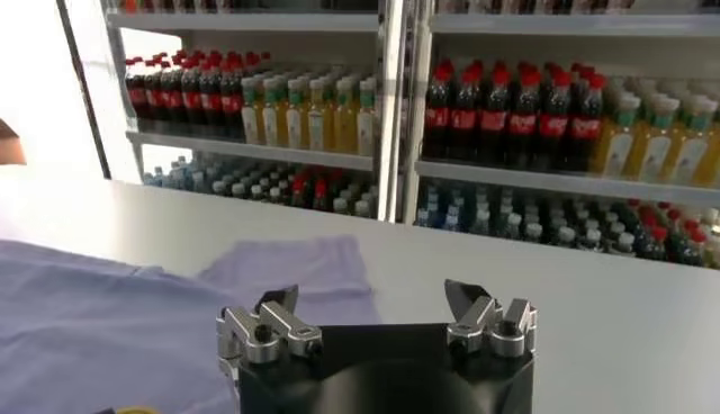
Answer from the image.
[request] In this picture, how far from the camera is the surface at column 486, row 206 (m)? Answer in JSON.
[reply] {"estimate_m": 1.07}
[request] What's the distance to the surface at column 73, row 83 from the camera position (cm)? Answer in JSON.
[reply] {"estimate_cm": 208}
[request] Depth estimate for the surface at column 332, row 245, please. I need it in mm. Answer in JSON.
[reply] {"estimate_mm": 458}
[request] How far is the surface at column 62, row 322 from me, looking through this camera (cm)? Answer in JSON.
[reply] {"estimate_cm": 33}
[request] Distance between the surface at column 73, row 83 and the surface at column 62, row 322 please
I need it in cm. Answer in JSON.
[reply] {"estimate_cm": 236}
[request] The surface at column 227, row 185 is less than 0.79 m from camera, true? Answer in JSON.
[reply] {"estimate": false}
